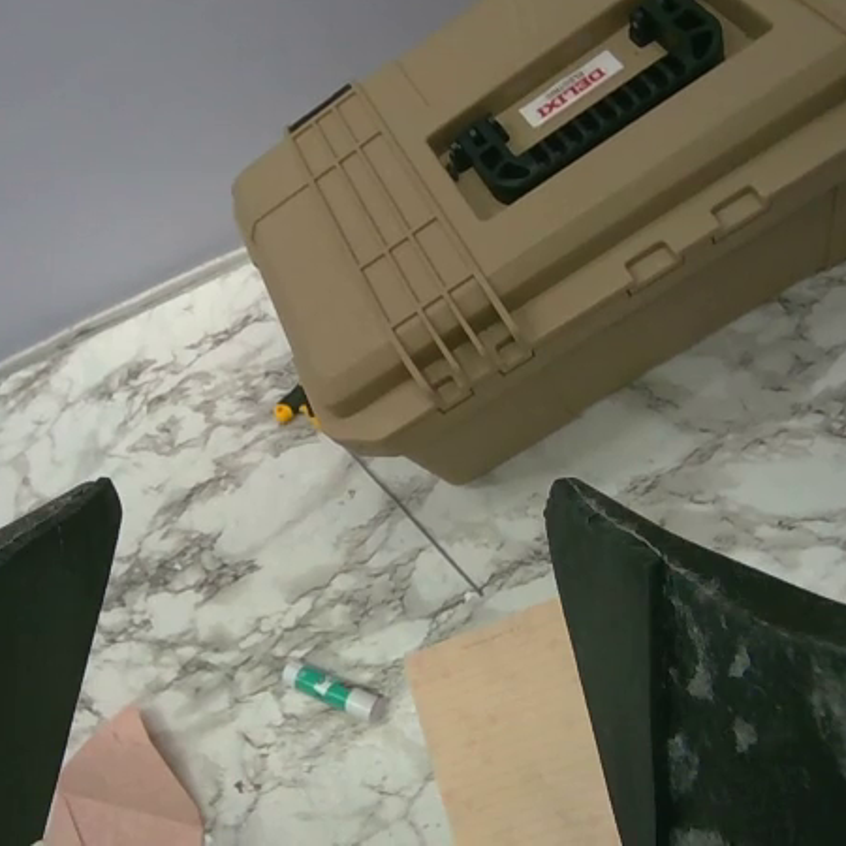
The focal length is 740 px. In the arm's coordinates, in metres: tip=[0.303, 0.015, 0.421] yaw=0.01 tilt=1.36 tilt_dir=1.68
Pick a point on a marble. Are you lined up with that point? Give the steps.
Marble: pixel (788, 442)
Going straight down, the gripper lands at: (638, 683)
Offset right in the image ~ 0.122 m
Offset up in the image ~ 0.142 m
Image right, in the arm's axes = (cos(yaw), sin(yaw)) = (cos(0.01), sin(0.01)) = (1.000, 0.010)
Image up, in the arm's axes = (-sin(yaw), cos(yaw)) = (-0.010, 1.000)
Move = offset right * image right + offset up * image up = 0.122 * (1.000, 0.010) + 0.142 * (-0.010, 1.000) = (0.121, 0.143) m
Goal = tip + move = (0.303, 0.015) + (0.121, 0.143) = (0.424, 0.158) m
Distance to move = sqrt(0.121**2 + 0.143**2) = 0.187 m
Lined up (within 0.02 m)? 0.187 >= 0.02, so no
